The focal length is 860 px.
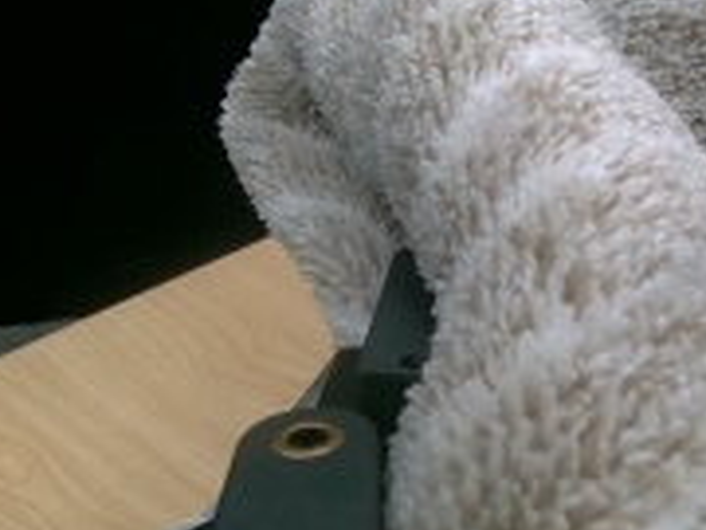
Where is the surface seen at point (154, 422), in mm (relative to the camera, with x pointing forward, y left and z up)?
(408, 86, -71)

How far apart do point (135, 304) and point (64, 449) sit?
11.1 cm

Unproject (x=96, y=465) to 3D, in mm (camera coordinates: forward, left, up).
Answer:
(389, 106, -85)

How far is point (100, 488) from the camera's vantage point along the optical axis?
37.7 centimetres

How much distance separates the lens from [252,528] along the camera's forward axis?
6.5 centimetres

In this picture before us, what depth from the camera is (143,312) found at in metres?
0.484

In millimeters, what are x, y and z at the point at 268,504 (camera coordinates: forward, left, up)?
(68, 6, -18)

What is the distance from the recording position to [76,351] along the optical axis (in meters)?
0.458

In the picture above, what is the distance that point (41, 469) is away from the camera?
38.9cm

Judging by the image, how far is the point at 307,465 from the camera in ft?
0.235

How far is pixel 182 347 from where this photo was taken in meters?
0.454

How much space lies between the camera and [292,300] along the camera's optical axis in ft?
1.592

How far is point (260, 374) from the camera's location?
43.1cm

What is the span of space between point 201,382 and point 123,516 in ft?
0.272

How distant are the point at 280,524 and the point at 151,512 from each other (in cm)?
31.7
